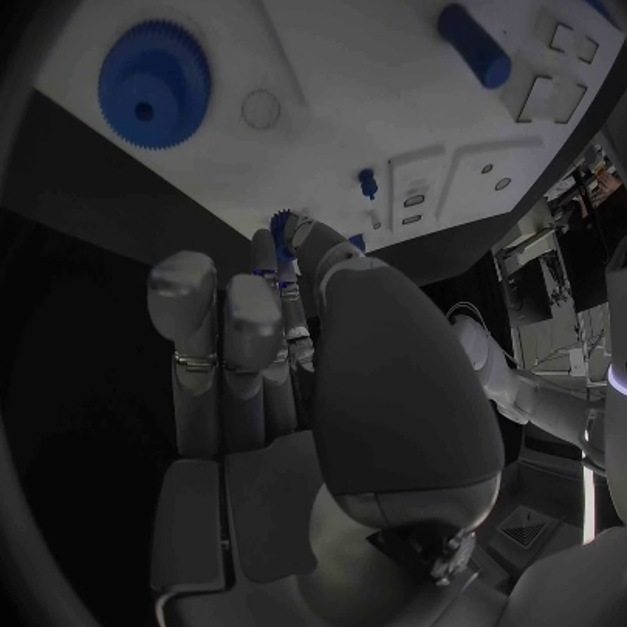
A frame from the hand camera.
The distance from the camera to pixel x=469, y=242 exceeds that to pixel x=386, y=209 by 4.7 in.
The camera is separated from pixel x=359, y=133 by 4.8 in.
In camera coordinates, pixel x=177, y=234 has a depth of 7.3 in.
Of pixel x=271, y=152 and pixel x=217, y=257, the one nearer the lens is pixel x=271, y=152.
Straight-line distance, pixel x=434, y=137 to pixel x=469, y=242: 11.9 in.
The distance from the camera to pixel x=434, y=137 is 4.9 in.
